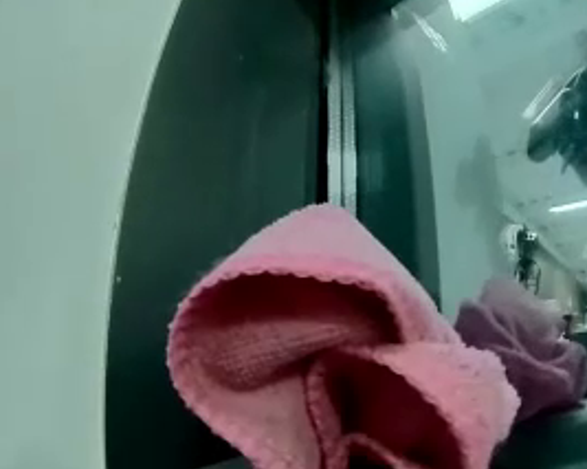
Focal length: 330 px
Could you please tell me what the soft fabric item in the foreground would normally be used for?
Wiping and cleaning surfaces.
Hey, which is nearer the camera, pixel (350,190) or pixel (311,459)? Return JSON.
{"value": "pixel (311,459)"}
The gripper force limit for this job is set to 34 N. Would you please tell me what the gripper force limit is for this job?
The gripper force limit is 34 N.
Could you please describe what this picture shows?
A crumpled pink cloth with a stitched edge is in front of a dark, glossy, mirror-like surface, with a pale surface on the left and a reflection of a lit room on the right.
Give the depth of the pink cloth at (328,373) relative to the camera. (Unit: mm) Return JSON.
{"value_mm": 83}
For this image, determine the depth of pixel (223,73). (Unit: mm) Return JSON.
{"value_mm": 175}
